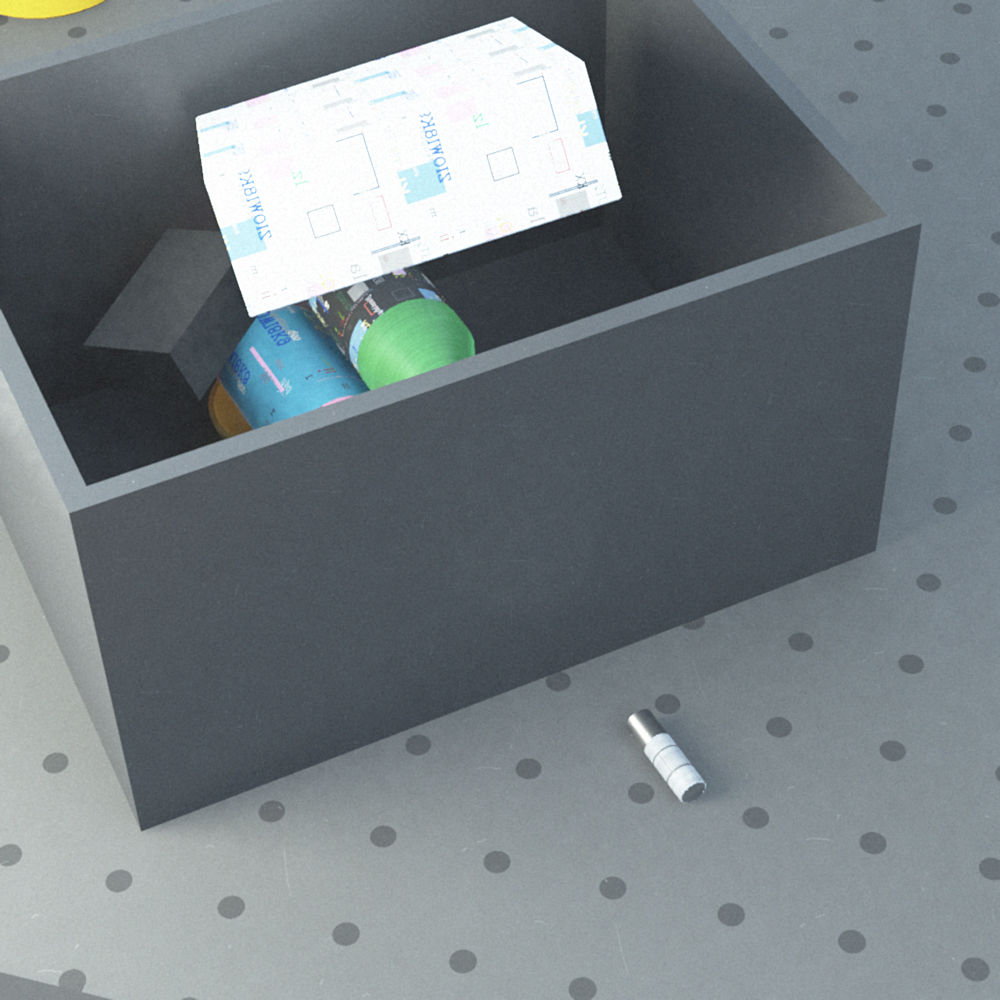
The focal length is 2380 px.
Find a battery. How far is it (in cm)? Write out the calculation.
Location: (666, 756)
Edge pixels: (634, 713), (697, 797)
Size in the image = √((697 - 634)² + (797 - 713)²) = 105 px
True size ≈ 5.2 cm
Depth = focal length · true size / size in the image = 2380 · 5.2 / 105 = 117.9 cm
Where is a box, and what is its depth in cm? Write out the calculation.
Location: (403, 161)
Edge pixels: (218, 218), (593, 99)
Size in the image = √((593 - 218)² + (218 - 99)²) = 393 px
True size ≈ 16.9 cm
Depth = focal length · true size / size in the image = 2380 · 16.9 / 393 = 102.3 cm
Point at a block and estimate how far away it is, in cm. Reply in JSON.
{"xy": [173, 319], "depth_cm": 118.5}
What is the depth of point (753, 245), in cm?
121.4
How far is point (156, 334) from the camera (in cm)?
118.2
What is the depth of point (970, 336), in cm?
133.4
